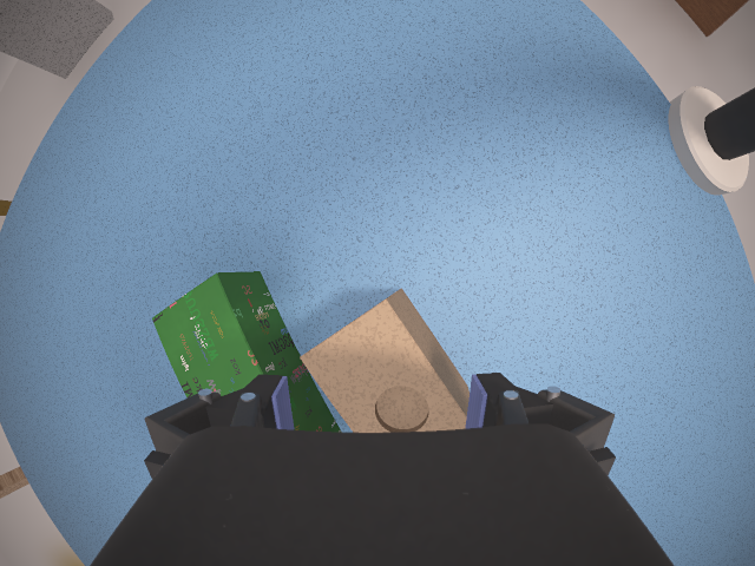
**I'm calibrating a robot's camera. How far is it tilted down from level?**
81°

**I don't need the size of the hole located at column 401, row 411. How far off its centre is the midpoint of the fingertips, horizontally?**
0.014 meters

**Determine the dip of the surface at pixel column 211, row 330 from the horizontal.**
0°

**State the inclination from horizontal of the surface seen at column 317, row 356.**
0°

